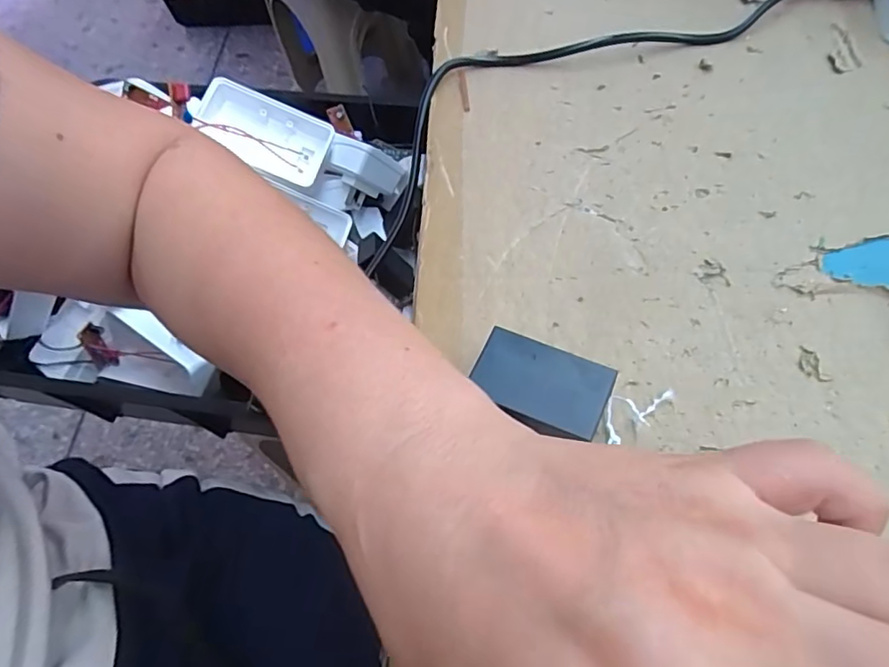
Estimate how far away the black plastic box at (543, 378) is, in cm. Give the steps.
Edge pixels: (474, 363), (604, 412)
True size ≈ 5.1 cm
Size in pixels = √((604 − 474)² + (412 − 363)²) = 139 px
Focal length ≈ 540 px
Distance from the camera = focal length × true size / size in pixels = 540 × 5.1 / 139 = 19.8 cm
